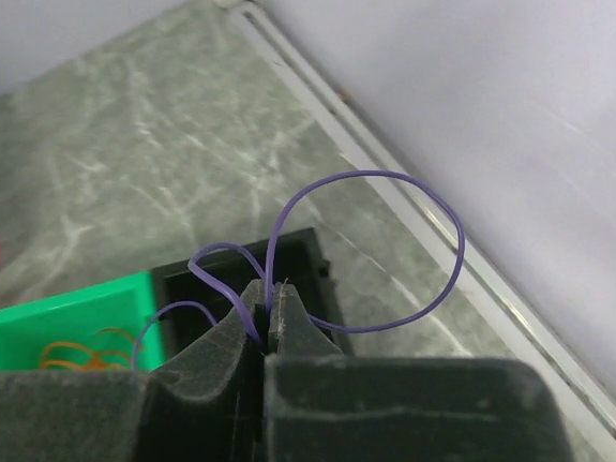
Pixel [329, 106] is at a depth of four hundred seventy-eight millimetres.
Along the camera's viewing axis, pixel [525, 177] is three hundred forty-three millimetres out.
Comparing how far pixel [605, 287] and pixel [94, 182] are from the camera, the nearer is pixel [605, 287].
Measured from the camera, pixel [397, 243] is four hundred ten millimetres away.
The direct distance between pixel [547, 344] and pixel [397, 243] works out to one hundred forty-six millimetres.
